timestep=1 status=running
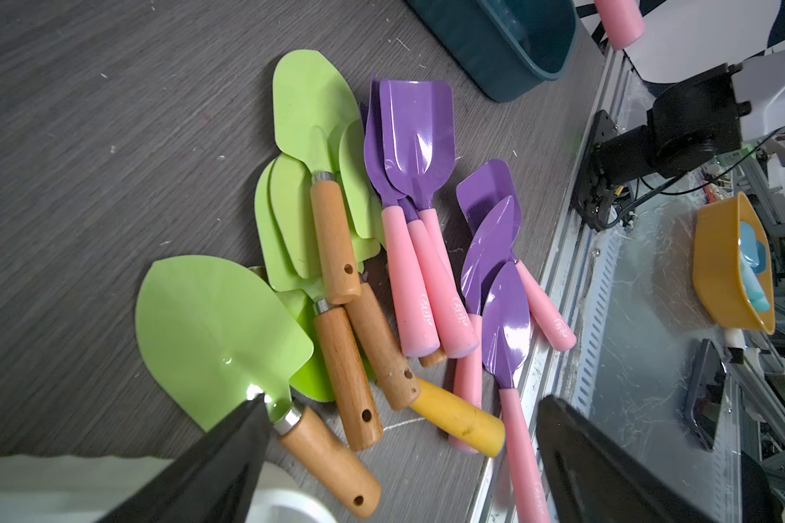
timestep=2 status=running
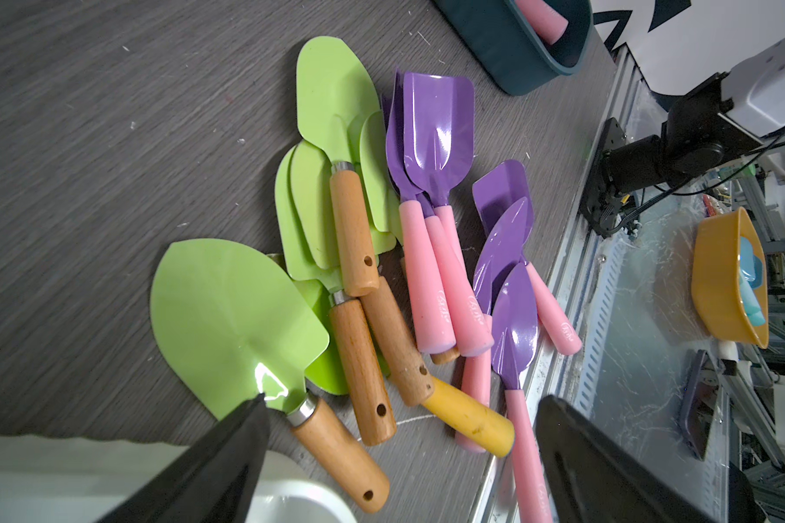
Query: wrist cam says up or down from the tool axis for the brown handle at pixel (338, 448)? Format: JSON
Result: {"value": "down"}
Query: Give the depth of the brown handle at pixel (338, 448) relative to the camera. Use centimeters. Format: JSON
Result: {"value_cm": 16.6}
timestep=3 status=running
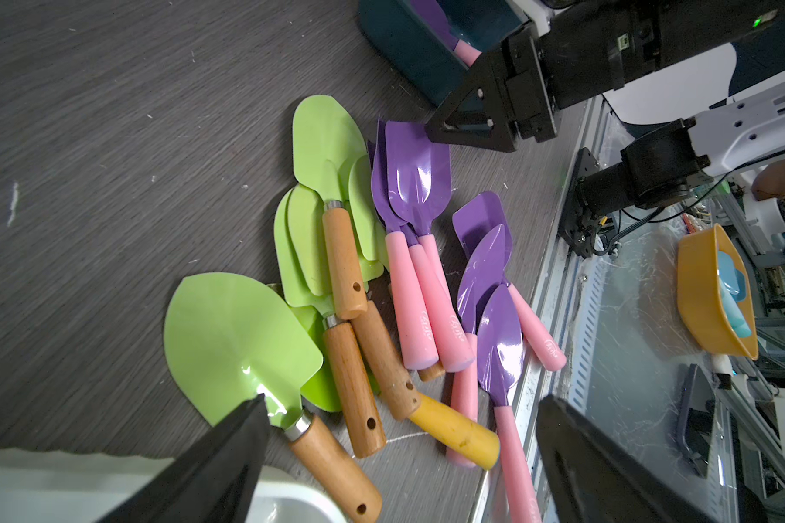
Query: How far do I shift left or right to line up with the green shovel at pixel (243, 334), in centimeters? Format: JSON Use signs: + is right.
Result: {"right_cm": -9.4}
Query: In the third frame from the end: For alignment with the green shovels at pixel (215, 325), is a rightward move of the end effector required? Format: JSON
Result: {"value": false}
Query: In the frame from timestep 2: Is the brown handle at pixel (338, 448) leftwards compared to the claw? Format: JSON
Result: {"value": true}
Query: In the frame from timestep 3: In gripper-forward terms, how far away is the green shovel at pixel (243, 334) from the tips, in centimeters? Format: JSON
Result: {"value_cm": 7.6}
